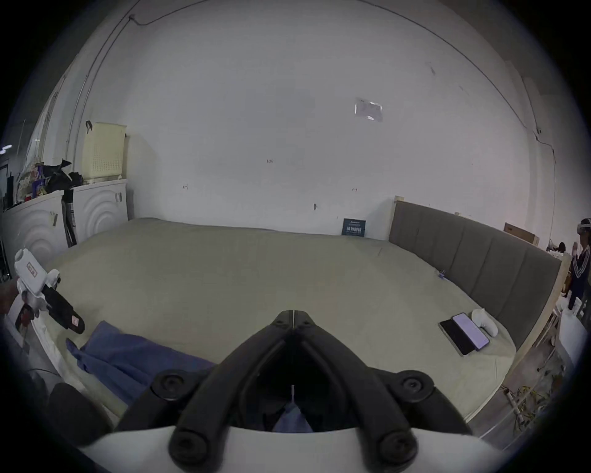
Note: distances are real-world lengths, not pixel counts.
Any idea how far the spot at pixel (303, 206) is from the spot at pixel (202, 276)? 0.826m.
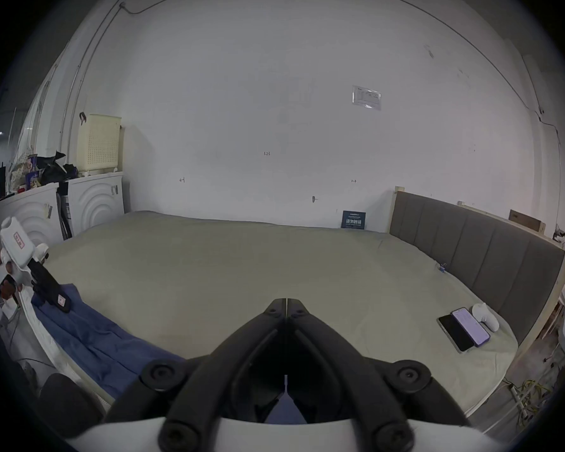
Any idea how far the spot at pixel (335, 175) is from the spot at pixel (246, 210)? 0.662m.
